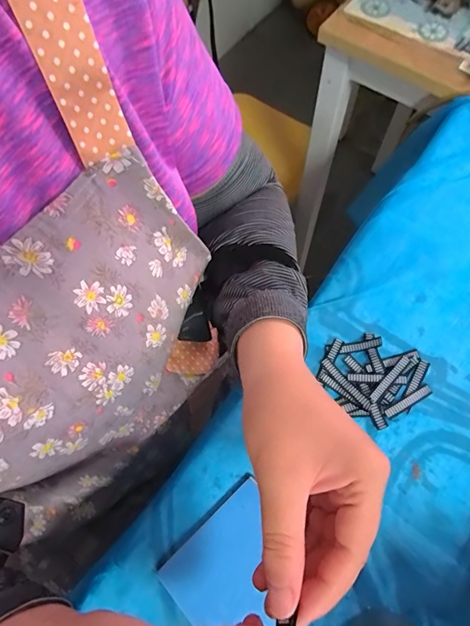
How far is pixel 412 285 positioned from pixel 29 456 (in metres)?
0.350

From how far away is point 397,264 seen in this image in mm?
366

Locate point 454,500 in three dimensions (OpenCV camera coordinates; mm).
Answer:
(177, 152, 295)

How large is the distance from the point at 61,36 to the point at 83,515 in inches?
17.00

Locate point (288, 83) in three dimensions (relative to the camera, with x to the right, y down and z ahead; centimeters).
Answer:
(24.7, -106.4, 177.2)

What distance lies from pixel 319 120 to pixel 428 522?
0.617 meters

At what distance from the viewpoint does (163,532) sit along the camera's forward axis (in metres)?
0.293

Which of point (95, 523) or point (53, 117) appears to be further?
point (95, 523)

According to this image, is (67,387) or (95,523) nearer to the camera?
(67,387)

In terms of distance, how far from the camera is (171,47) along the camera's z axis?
226mm

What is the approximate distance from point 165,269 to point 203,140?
0.321 feet

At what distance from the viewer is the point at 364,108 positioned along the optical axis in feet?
4.889

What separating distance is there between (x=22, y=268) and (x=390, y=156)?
4.895ft

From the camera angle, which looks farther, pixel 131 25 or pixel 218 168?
pixel 218 168

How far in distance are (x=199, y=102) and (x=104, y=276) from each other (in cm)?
13.8

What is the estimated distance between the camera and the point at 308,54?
170.0 centimetres

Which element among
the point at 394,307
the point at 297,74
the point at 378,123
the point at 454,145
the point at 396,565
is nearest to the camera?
the point at 396,565

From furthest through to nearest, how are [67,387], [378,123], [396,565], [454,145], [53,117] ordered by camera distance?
[378,123]
[454,145]
[396,565]
[67,387]
[53,117]

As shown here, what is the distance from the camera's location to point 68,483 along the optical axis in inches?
14.37

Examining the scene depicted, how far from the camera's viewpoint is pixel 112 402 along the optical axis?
0.861 ft

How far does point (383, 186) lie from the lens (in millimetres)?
1452

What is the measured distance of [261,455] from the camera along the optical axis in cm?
19.3

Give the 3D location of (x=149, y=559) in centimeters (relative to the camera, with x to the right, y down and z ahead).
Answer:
(-6.6, 19.3, 28.5)
